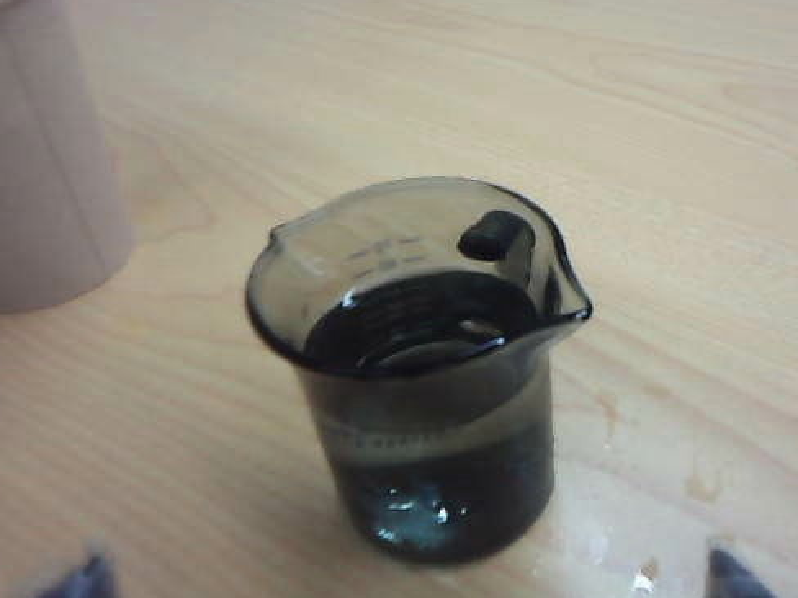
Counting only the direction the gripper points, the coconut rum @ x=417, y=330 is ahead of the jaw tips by 7.0 cm.
